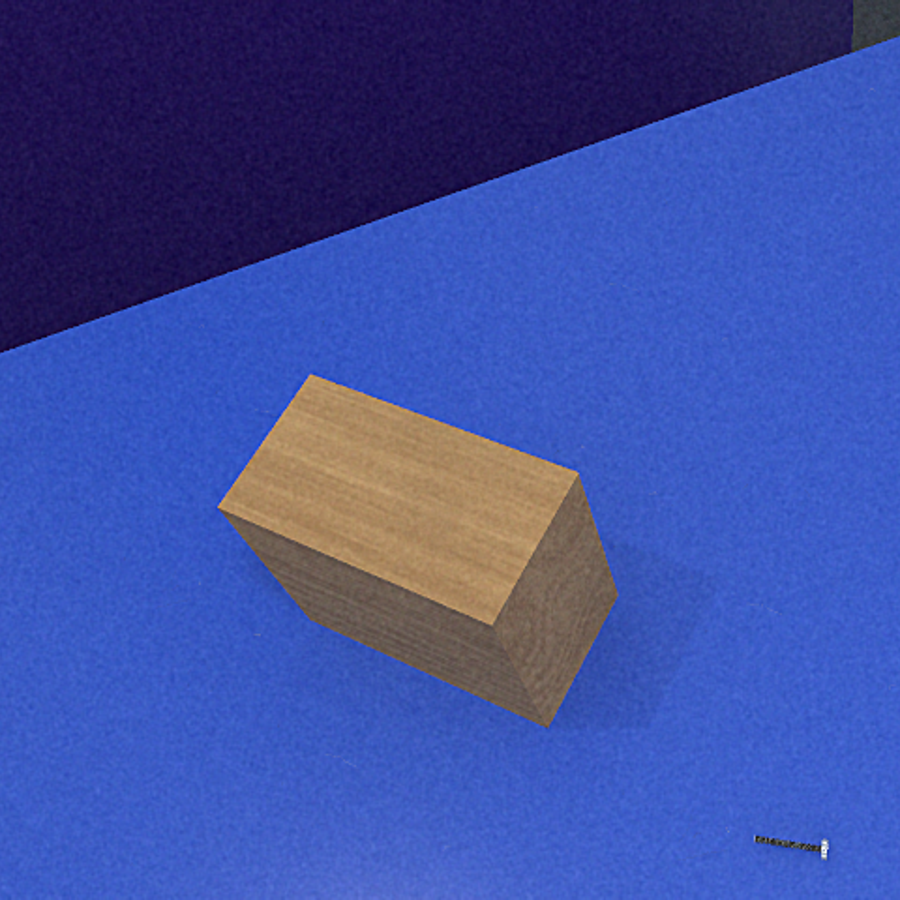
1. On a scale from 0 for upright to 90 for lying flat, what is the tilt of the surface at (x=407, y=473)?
90 degrees
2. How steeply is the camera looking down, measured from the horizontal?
55 degrees
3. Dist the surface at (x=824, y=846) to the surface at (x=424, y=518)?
0.184 meters
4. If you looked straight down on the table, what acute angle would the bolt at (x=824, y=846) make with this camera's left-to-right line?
14 degrees
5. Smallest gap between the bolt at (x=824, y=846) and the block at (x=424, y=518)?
0.090 meters
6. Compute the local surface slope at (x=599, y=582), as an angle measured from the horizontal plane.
90 degrees
